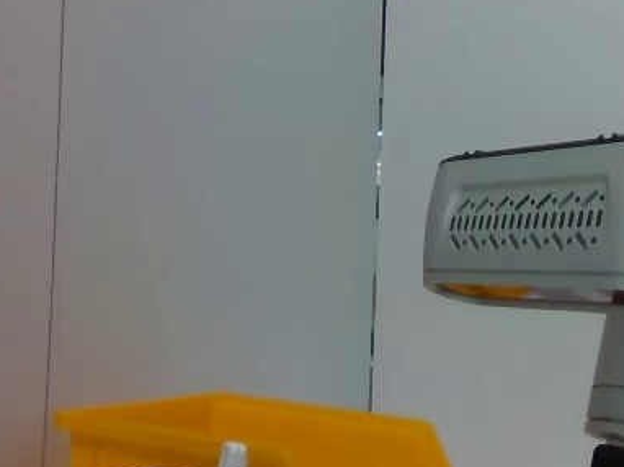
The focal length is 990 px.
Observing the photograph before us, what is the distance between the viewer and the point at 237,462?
444 millimetres

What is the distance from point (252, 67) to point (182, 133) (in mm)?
107

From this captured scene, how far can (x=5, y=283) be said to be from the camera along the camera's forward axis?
2.075 feet

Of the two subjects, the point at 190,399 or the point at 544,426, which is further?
the point at 544,426

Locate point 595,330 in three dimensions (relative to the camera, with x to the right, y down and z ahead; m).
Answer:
(0.253, 0.087, 0.880)

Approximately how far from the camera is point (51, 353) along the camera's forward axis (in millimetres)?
662

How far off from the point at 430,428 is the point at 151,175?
0.286 meters

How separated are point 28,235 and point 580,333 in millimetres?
494

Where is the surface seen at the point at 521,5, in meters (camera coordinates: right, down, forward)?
(0.198, -0.215, 0.936)

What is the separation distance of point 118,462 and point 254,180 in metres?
0.322

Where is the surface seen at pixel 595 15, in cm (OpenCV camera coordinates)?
(25.7, -19.8, 90.0)

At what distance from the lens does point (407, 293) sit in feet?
3.202

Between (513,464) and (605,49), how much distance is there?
1.273 feet

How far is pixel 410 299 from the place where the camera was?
0.974m

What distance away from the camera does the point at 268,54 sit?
2.815ft

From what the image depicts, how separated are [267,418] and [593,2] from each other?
0.496m

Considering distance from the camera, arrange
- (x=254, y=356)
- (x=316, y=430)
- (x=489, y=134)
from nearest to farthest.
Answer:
1. (x=316, y=430)
2. (x=254, y=356)
3. (x=489, y=134)

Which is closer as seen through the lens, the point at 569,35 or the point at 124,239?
the point at 124,239

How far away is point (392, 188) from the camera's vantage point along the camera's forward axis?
99.1 cm

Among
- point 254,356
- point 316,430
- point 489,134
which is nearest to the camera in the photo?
point 316,430

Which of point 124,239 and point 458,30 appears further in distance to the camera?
point 458,30

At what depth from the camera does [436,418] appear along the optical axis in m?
0.954

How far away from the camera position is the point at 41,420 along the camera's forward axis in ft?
2.150
